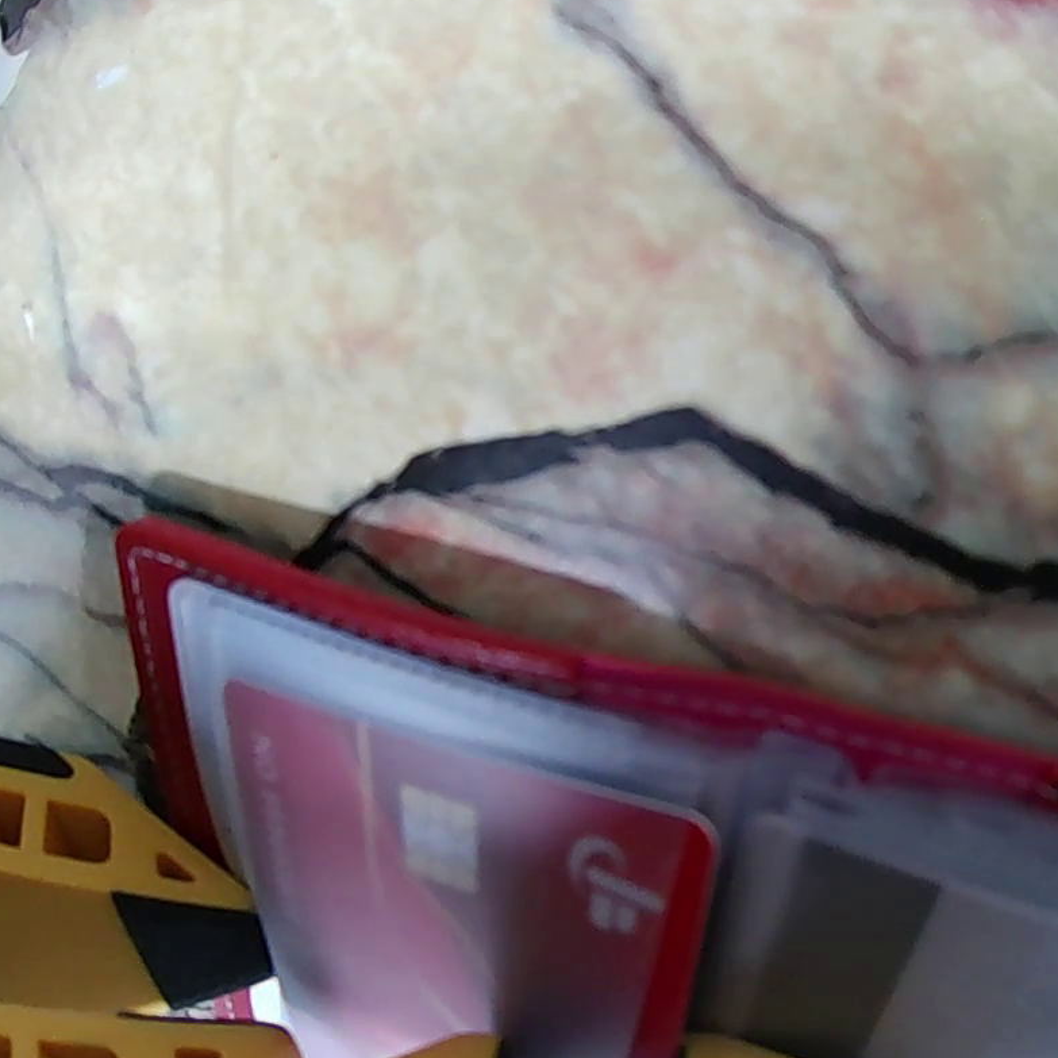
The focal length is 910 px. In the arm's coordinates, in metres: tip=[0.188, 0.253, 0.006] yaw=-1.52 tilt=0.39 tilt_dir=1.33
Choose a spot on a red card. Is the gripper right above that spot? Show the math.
Red card: at (462, 820)
Going straight down, the gripper lands at: (615, 999)
Offset right in the image ≈ -0.015 m
Offset up in the image ≈ 0.024 m
Image right, in the arm's axes = (cos(yaw), sin(yaw)) = (cos(-1.52), sin(-1.52)) = (0.051, -0.999)
Image up, in the arm's axes = (-sin(yaw), cos(yaw)) = (0.999, 0.051)
Move = offset right · image right + offset up · image up = -0.015 · (0.051, -0.999) + 0.024 · (0.999, 0.051) = (0.023, 0.016) m
New position = tip + move = (0.188, 0.253) + (0.023, 0.016) = (0.211, 0.269) m
Length of the move = √(0.023² + 0.016²) = 0.028 m
Lined up (within 0.02 m)? 0.028 ≥ 0.02, so no
